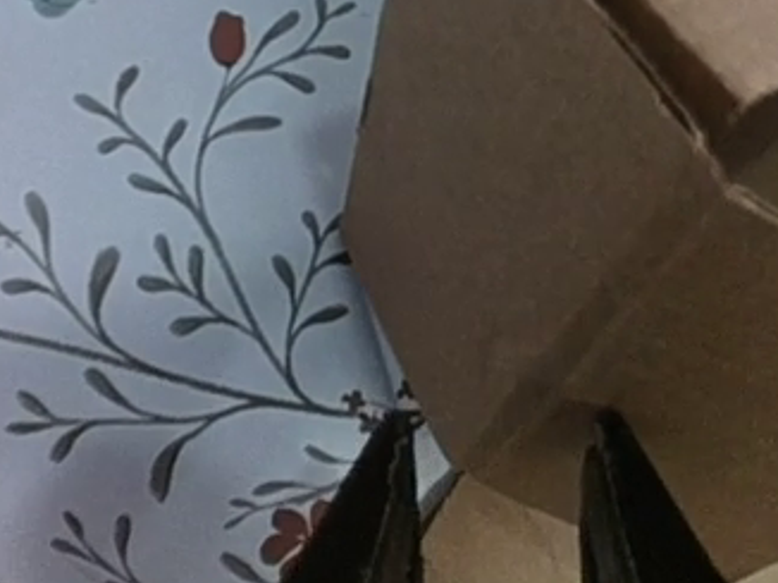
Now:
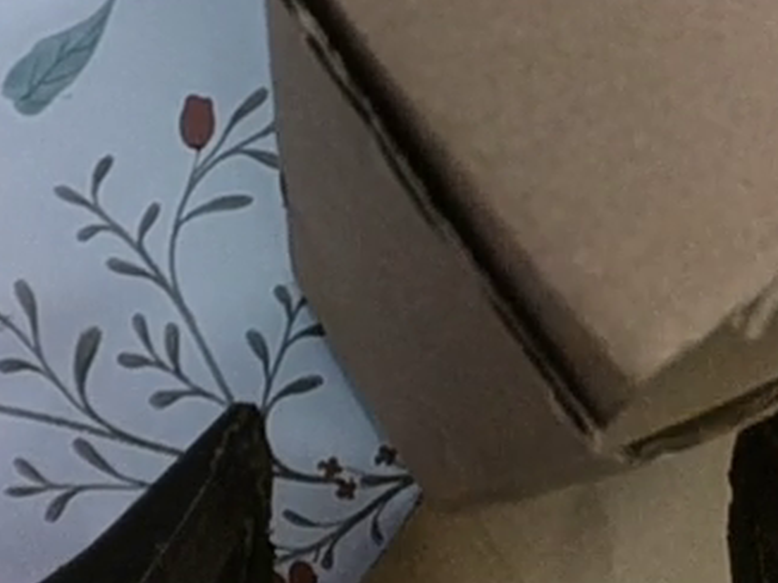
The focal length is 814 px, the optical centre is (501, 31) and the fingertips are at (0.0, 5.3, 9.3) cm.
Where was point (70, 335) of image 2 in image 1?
[85, 255]
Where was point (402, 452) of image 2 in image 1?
[421, 383]
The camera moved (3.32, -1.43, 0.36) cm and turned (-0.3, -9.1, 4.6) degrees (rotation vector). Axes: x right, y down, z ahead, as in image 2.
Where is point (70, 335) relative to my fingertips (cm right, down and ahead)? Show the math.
Match in image 1: (85, 255)
Lens distortion: too large to triangulate
Estimated depth ~ 13.2 cm
Right of the camera ~ -8.1 cm
Down from the camera ~ 5.7 cm
From the fingertips = (right, down, depth) - fingertips = (-8.1, 5.7, 13.2) - (0.0, 5.3, 9.3) = (-8.1, 0.4, 3.9) cm
If I closed now, would that point be between the fingertips? no
